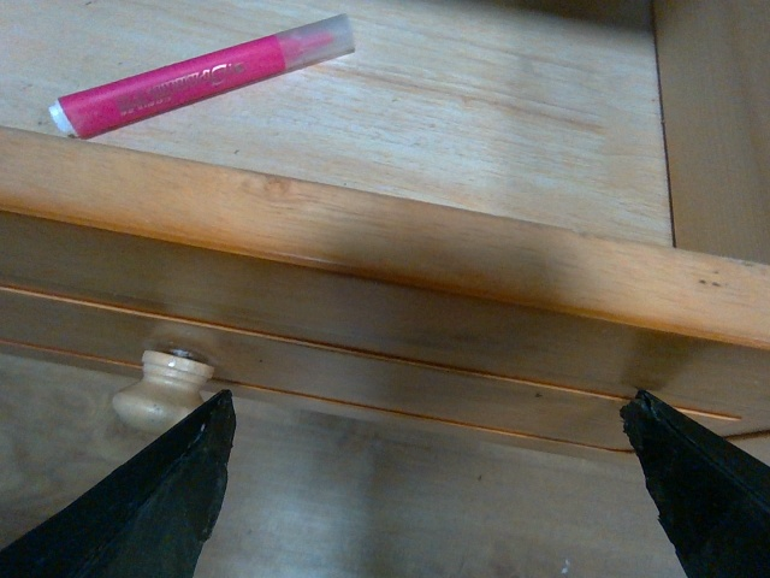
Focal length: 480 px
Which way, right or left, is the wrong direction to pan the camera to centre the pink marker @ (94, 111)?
Right.
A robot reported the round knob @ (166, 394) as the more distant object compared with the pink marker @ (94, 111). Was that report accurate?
No.
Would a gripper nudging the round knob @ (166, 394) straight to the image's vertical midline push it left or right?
Right.
